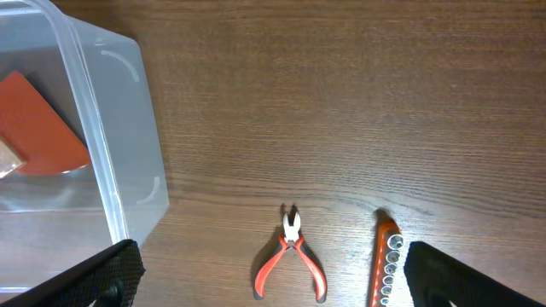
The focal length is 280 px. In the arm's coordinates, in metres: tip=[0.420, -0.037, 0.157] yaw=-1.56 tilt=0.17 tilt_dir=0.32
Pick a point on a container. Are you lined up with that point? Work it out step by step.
Container: pixel (72, 211)
Where the gripper would land: (281, 143)
Gap right in the picture: about -0.220 m
Gap up in the picture: about -0.081 m
Picture right, in the arm's axes = (cos(yaw), sin(yaw)) = (cos(-1.56), sin(-1.56)) = (0.011, -1.000)
Picture up, in the arm's axes = (-sin(yaw), cos(yaw)) = (1.000, 0.011)
Move = gap right * picture right + gap up * picture up = -0.220 * (0.011, -1.000) + (-0.081) * (1.000, 0.011) = (-0.083, 0.219) m
Target = tip + move = (0.420, -0.037) + (-0.083, 0.219) = (0.337, 0.182) m
Distance to move = sqrt((-0.083)^2 + 0.219^2) = 0.234 m
Lined up (within 0.02 m)? 0.234 >= 0.02, so no
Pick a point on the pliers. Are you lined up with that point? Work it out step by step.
Pliers: pixel (291, 239)
Where the gripper would land: (281, 143)
Gap right in the picture: about 0.012 m
Gap up in the picture: about -0.096 m
Picture right, in the arm's axes = (cos(yaw), sin(yaw)) = (cos(-1.56), sin(-1.56)) = (0.011, -1.000)
Picture up, in the arm's axes = (-sin(yaw), cos(yaw)) = (1.000, 0.011)
Move = gap right * picture right + gap up * picture up = 0.012 * (0.011, -1.000) + (-0.096) * (1.000, 0.011) = (-0.096, -0.013) m
Target = tip + move = (0.420, -0.037) + (-0.096, -0.013) = (0.324, -0.050) m
Distance to move = sqrt((-0.096)^2 + (-0.013)^2) = 0.097 m
Lined up (within 0.02 m)? 0.097 >= 0.02, so no
